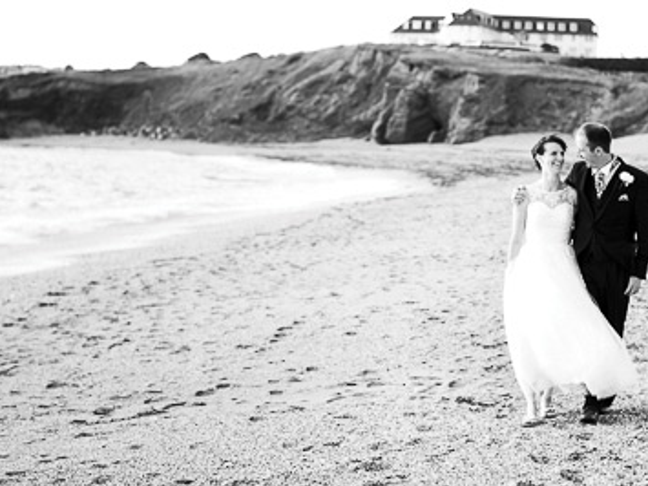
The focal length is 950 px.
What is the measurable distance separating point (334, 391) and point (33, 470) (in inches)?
84.1

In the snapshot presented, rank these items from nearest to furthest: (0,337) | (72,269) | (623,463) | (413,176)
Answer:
1. (623,463)
2. (0,337)
3. (72,269)
4. (413,176)

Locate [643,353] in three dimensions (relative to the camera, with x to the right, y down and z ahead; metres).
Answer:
(2.39, 0.83, 6.94)

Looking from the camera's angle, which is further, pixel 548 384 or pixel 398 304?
pixel 398 304

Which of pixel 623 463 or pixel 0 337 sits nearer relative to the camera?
pixel 623 463

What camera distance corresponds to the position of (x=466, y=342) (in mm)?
7824

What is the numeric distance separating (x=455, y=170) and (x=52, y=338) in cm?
2814

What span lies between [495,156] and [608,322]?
41512mm

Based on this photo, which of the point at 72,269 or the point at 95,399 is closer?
the point at 95,399

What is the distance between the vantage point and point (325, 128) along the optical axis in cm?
7484

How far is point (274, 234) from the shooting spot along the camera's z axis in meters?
16.2

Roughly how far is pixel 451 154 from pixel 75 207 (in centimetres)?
2909

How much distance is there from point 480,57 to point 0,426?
2958 inches

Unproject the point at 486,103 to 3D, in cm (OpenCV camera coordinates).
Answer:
(1113, -958, 6446)

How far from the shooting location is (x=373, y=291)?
10548mm

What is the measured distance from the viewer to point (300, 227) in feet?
56.5

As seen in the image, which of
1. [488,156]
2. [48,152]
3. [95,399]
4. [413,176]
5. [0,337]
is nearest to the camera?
[95,399]

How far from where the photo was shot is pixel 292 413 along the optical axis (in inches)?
243

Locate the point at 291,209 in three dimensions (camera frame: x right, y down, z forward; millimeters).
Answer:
(-737, -774, 21948)

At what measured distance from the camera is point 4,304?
414 inches

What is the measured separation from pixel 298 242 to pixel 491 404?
940cm

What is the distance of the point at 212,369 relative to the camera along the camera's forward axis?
25.0ft

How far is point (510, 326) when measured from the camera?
5537 millimetres
